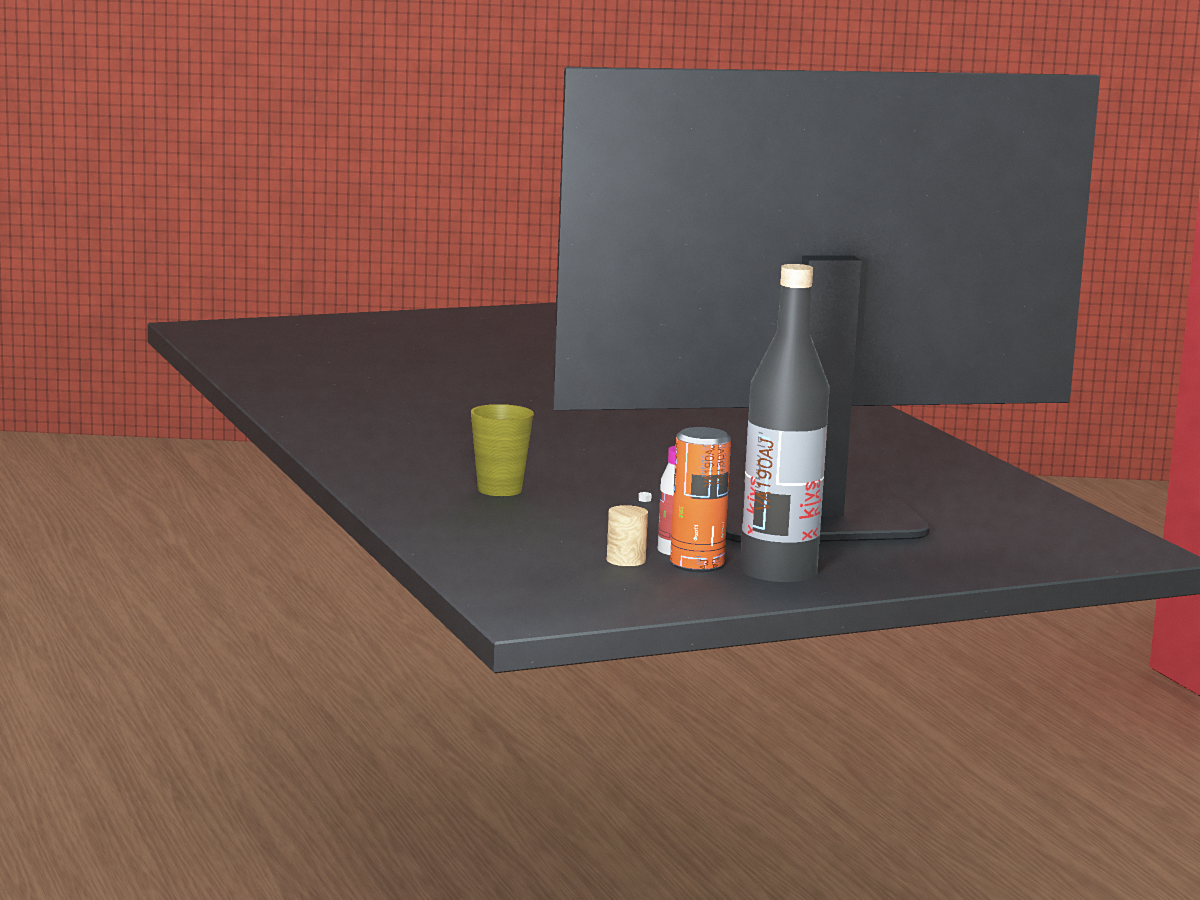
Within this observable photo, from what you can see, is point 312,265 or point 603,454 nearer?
point 603,454

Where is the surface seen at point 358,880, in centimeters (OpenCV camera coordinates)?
(-32.7, 58.2, 331.9)

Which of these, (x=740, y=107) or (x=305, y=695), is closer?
(x=740, y=107)

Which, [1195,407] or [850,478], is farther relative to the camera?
[1195,407]

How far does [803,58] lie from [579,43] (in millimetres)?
475

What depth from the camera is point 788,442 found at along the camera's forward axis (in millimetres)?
2325

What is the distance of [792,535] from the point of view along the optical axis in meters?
2.350

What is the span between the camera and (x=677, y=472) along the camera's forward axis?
2.365 metres

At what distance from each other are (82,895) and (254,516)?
171.6cm

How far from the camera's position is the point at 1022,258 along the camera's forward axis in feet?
8.340

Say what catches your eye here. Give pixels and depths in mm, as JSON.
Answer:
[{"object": "monitor", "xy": [844, 191], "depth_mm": 2481}, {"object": "cylinder", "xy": [627, 535], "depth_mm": 2382}]

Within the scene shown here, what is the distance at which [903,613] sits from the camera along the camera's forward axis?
2.332 meters

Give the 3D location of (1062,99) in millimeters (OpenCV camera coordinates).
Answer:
(472, -358, 2504)

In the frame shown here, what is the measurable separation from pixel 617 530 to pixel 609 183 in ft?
1.131

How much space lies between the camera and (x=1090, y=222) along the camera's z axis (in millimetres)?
5269

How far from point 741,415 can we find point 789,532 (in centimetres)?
63.7

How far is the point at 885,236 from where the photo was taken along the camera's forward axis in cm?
250.4

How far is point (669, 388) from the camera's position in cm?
249.8
